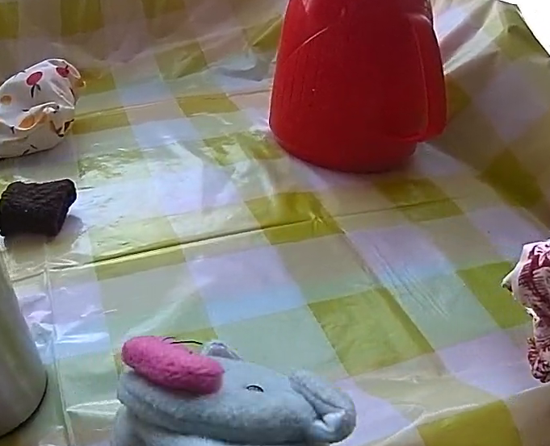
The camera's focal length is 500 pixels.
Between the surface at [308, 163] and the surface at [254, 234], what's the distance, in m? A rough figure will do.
about 0.12 meters
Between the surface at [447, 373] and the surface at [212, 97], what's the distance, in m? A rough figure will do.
about 0.39 meters
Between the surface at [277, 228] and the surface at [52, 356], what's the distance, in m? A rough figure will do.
about 0.17 meters
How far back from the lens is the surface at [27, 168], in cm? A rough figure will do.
about 39 centimeters
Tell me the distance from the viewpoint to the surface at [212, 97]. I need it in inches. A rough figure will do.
about 21 inches
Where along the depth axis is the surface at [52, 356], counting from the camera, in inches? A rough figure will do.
about 9 inches
